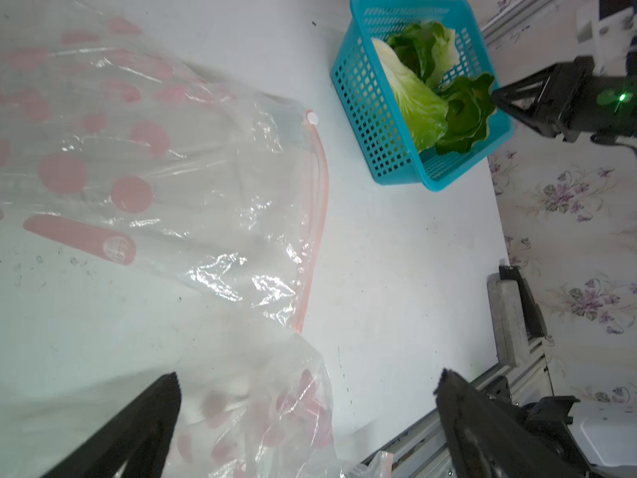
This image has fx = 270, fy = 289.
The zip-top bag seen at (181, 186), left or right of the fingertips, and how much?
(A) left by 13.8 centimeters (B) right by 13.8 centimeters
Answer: A
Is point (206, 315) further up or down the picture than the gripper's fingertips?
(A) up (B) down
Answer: A
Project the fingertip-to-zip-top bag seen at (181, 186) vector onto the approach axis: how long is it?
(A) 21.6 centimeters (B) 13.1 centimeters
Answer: A
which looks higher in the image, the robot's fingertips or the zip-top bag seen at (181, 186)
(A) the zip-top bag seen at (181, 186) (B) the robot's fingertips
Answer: A
